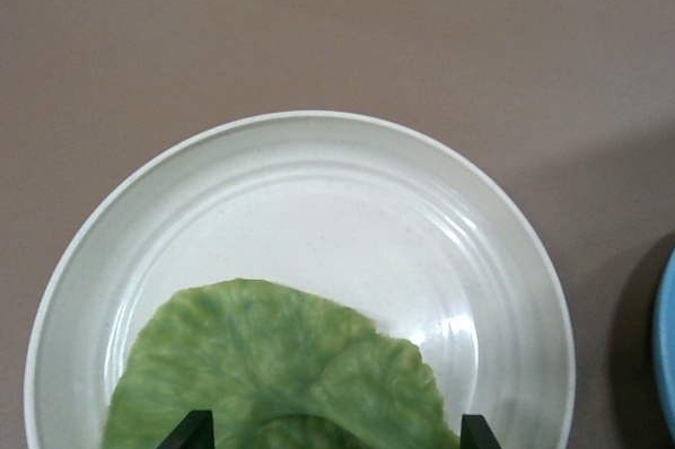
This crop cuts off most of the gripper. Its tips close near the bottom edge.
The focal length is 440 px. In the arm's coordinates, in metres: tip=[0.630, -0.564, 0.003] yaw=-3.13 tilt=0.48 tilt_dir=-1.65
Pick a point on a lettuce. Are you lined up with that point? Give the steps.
Lettuce: pixel (277, 414)
Where the gripper would land: (337, 436)
Error right in the image ≈ -0.022 m
Error up in the image ≈ 0.008 m
Image right, in the arm's axes = (cos(yaw), sin(yaw)) = (cos(-3.13), sin(-3.13)) = (-1.000, -0.012)
Image up, in the arm's axes = (-sin(yaw), cos(yaw)) = (0.012, -1.000)
Move = error right × image right + error up × image up = -0.022 × (-1.000, -0.012) + 0.008 × (0.012, -1.000) = (0.022, -0.008) m
New position = tip + move = (0.630, -0.564) + (0.022, -0.008) = (0.652, -0.572) m
Length of the move = √(0.022² + (-0.008)²) = 0.023 m
Lined up (within 0.02 m)? 0.023 ≥ 0.02, so no
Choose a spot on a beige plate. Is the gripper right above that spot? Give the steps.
Beige plate: pixel (339, 199)
Where the gripper would land: (337, 436)
Error right in the image ≈ 0.000 m
Error up in the image ≈ 0.103 m
Image right, in the arm's axes = (cos(yaw), sin(yaw)) = (cos(-3.13), sin(-3.13)) = (-1.000, -0.012)
Image up, in the arm's axes = (-sin(yaw), cos(yaw)) = (0.012, -1.000)
Move = error right × image right + error up × image up = 0.000 × (-1.000, -0.012) + 0.103 × (0.012, -1.000) = (0.001, -0.103) m
New position = tip + move = (0.630, -0.564) + (0.001, -0.103) = (0.631, -0.667) m
Length of the move = √(0.001² + (-0.103)²) = 0.103 m
Lined up (within 0.02 m)? 0.103 ≥ 0.02, so no
